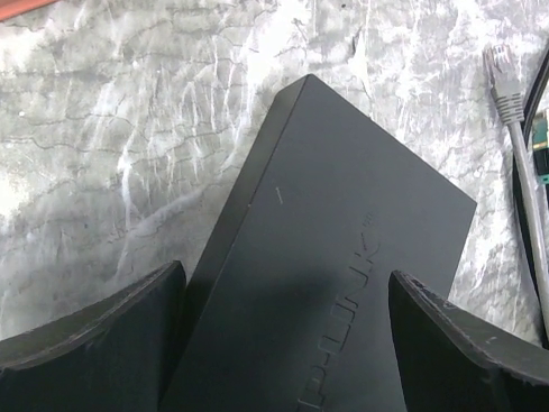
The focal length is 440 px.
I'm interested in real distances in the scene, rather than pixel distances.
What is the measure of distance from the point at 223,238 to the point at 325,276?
3.7 centimetres

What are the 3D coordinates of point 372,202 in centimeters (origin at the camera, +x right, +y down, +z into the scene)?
(3.6, -0.1, 16.1)

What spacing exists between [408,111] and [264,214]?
108 millimetres

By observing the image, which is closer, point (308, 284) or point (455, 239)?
point (308, 284)

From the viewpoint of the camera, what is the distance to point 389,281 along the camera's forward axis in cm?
15.4

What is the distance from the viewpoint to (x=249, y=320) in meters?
0.137

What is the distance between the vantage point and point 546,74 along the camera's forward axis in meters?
0.252

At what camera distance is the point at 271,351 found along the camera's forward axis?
0.140 m

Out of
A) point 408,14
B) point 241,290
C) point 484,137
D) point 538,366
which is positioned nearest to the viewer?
point 538,366

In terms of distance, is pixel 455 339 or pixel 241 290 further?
pixel 241 290

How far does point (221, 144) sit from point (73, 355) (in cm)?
10.0

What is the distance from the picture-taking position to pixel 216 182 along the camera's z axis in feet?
0.537

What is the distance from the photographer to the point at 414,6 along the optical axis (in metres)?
0.215

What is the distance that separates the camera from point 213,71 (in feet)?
0.545

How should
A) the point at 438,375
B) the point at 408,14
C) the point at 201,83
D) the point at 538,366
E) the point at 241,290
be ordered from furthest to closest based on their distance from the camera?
the point at 408,14
the point at 201,83
the point at 241,290
the point at 438,375
the point at 538,366

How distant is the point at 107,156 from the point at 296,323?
8.3 centimetres

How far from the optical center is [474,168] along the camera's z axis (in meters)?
0.229

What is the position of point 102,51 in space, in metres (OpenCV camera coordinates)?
(-0.056, -0.050, 0.149)

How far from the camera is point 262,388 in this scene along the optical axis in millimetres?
138

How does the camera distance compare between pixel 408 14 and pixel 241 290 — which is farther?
pixel 408 14

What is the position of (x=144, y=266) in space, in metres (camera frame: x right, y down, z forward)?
(-0.044, 0.021, 0.151)

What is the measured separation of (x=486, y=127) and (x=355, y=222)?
0.128 meters

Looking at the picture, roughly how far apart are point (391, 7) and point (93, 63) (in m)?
0.137
